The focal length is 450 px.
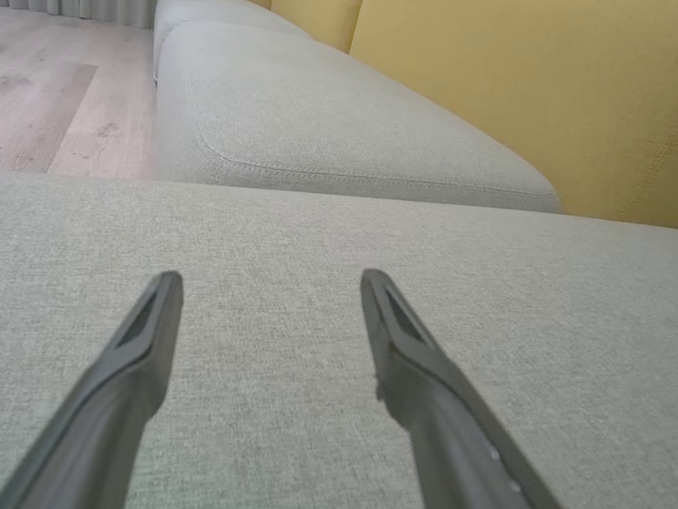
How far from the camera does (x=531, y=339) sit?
24.8 centimetres

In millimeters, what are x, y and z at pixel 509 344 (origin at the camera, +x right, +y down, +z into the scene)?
(85, 45, 240)

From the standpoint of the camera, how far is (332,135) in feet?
1.906

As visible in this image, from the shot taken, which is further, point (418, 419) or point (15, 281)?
point (15, 281)

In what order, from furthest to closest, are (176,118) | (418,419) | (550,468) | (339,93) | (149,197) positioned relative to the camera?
(339,93) > (176,118) > (149,197) > (550,468) > (418,419)

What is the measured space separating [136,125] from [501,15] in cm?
111.0

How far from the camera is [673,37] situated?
0.636 m

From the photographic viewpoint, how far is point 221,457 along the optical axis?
0.145 m

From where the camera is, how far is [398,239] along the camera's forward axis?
1.042ft

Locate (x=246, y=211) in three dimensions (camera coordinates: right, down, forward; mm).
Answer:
(-65, -30, 307)

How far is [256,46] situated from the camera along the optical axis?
1.002 m

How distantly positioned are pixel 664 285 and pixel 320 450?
1.045ft

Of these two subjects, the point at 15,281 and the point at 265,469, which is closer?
the point at 265,469

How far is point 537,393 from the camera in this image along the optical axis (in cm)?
21.4

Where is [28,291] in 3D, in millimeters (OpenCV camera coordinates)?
(-138, 17, 181)

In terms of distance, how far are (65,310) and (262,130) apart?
16.23 inches

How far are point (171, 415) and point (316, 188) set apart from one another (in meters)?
0.409

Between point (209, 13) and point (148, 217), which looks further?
point (209, 13)

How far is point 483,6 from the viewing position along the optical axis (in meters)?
0.967

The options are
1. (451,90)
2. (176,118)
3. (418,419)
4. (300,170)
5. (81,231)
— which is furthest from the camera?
(451,90)

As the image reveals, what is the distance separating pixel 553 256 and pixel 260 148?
0.326 metres

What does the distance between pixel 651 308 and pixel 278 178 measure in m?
0.355

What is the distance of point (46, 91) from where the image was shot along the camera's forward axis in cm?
147.0
